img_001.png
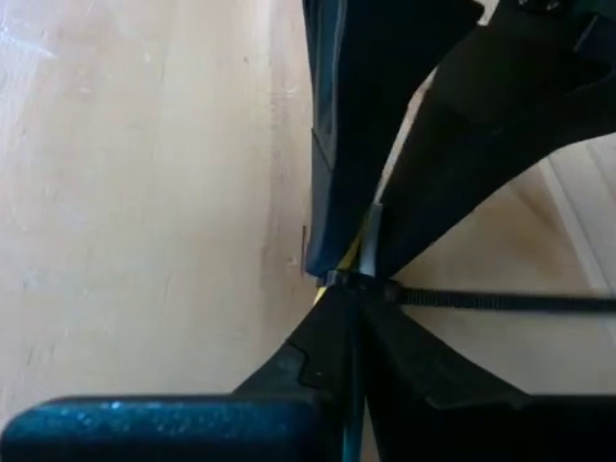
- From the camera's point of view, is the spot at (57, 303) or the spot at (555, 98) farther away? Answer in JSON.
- {"answer": "spot at (57, 303)"}
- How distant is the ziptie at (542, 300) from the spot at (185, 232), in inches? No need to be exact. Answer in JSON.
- {"answer_in": 4}
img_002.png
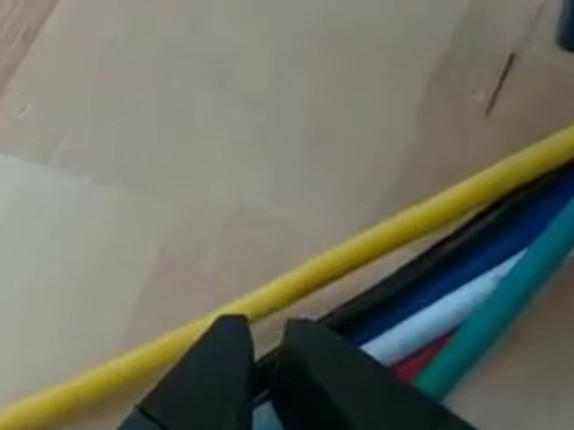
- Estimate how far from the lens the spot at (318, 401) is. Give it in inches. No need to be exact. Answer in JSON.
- {"answer_in": 3}
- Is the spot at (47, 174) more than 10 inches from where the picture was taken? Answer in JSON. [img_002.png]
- {"answer": false}
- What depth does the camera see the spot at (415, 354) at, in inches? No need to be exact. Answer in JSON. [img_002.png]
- {"answer_in": 5}
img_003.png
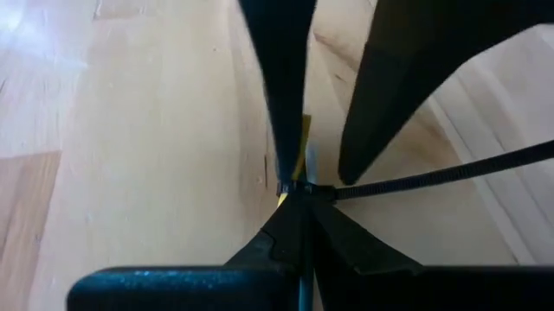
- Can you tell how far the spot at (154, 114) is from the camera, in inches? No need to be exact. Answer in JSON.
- {"answer_in": 5}
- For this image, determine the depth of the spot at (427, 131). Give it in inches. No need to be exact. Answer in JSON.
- {"answer_in": 5}
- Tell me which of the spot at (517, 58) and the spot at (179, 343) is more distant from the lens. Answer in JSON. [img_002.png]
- {"answer": "spot at (517, 58)"}
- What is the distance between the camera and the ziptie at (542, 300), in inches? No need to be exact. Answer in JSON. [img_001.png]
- {"answer_in": 5}
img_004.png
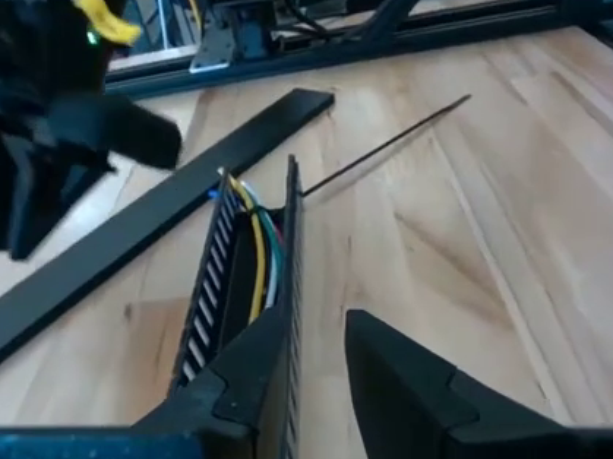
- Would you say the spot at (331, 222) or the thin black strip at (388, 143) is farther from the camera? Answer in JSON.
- {"answer": "thin black strip at (388, 143)"}
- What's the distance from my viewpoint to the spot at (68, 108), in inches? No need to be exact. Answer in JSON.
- {"answer_in": 9}
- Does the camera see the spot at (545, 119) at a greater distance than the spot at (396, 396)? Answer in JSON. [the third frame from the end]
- {"answer": true}
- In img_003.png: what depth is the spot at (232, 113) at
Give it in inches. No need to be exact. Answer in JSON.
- {"answer_in": 5}
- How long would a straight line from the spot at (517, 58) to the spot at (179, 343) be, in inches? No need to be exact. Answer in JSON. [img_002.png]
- {"answer_in": 3}
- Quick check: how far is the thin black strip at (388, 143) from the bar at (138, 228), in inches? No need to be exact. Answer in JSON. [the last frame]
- {"answer_in": 9}
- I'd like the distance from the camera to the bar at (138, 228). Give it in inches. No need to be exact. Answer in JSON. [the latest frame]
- {"answer_in": 14}
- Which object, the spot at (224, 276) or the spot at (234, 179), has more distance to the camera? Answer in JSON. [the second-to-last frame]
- {"answer": "spot at (234, 179)"}
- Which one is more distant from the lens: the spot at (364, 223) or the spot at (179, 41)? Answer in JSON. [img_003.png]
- {"answer": "spot at (179, 41)"}
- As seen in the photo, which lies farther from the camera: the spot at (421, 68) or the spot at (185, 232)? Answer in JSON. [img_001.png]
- {"answer": "spot at (185, 232)"}
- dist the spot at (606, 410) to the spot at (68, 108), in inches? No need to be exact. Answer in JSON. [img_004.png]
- {"answer_in": 11}
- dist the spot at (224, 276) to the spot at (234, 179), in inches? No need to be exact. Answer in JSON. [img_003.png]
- {"answer_in": 3}
